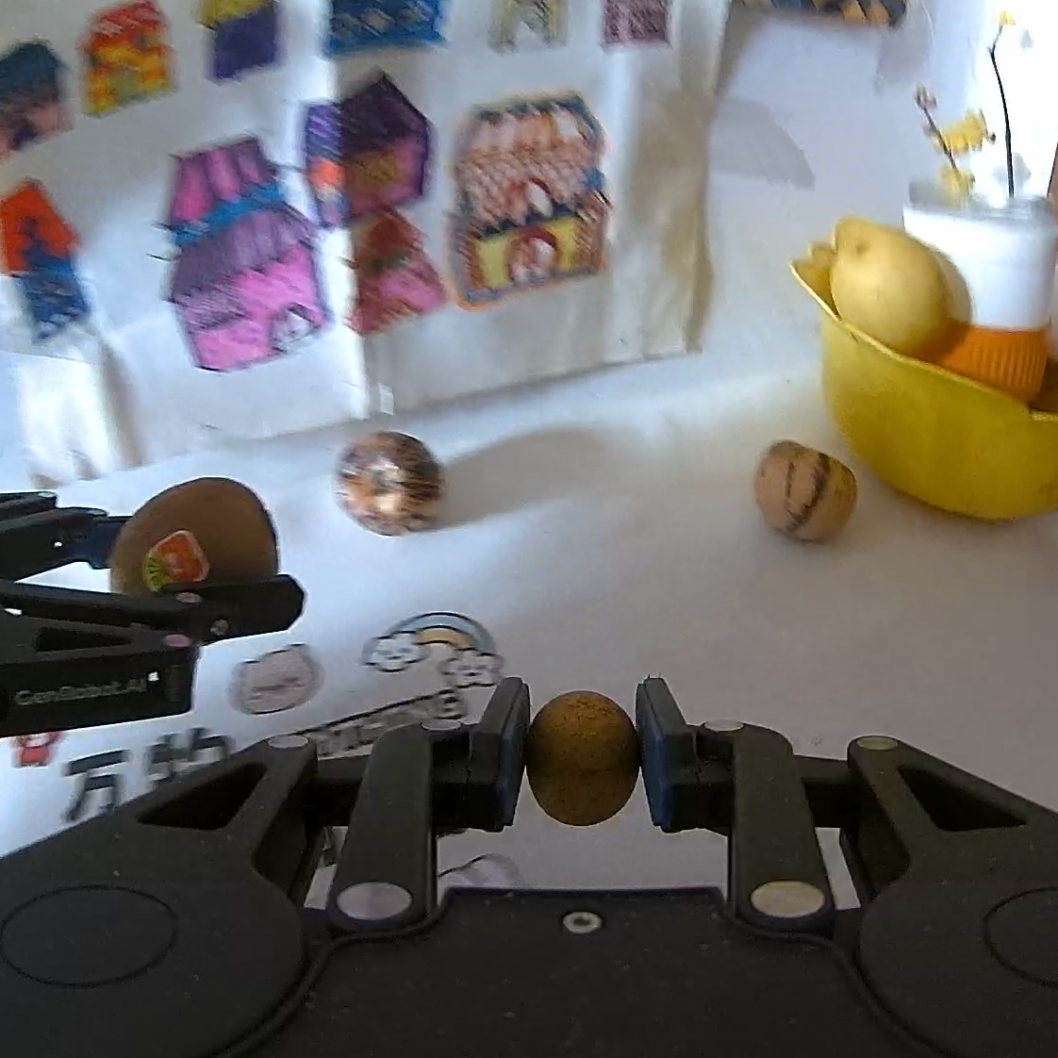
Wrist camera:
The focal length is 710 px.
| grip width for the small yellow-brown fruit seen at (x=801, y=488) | 0.049 meters |
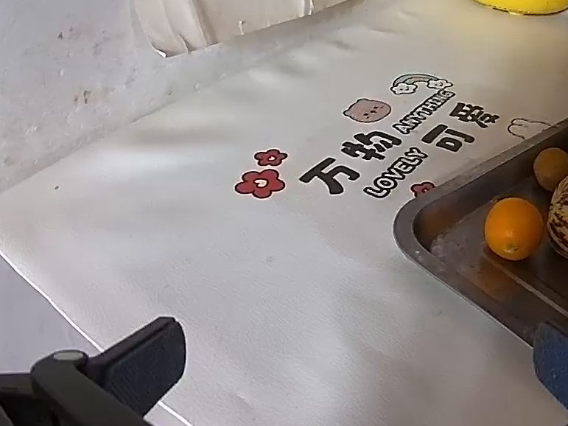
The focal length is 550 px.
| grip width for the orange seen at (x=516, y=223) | 0.032 meters |
